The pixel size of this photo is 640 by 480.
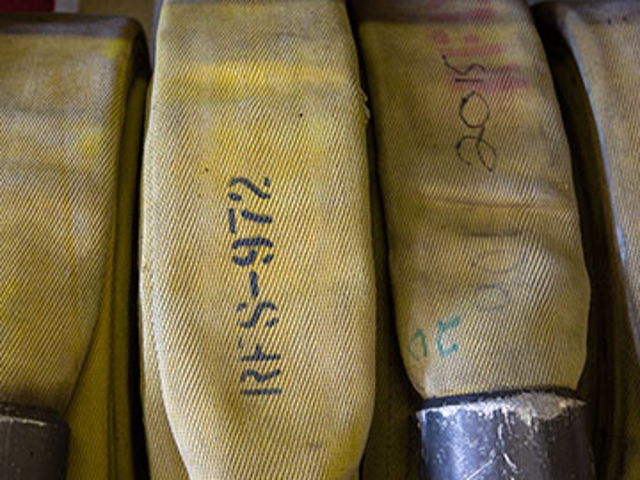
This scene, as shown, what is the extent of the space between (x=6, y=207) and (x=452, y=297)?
317mm

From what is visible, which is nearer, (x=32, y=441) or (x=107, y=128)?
(x=32, y=441)

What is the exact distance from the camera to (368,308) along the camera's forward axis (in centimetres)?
65

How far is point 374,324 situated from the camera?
0.65m

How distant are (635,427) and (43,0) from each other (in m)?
1.09

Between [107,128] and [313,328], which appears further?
[107,128]

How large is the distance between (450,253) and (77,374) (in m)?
0.27

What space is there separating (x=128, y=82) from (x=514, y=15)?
316mm

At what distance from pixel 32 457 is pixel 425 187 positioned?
1.05 feet

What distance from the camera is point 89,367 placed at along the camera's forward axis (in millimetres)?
708

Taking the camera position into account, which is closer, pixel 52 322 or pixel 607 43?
pixel 52 322

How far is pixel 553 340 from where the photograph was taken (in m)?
0.66

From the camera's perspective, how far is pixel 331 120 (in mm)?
702

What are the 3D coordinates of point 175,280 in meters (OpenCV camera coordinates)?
(-0.09, 0.03, 0.64)

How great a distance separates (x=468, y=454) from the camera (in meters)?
0.62

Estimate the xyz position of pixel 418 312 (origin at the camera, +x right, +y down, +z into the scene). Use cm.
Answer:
(6, 5, 68)

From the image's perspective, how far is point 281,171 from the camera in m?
0.68

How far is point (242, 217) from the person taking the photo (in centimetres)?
66

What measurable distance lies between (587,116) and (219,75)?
312mm

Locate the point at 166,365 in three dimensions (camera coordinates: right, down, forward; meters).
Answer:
(-0.10, 0.08, 0.63)

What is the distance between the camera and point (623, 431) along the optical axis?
75 centimetres
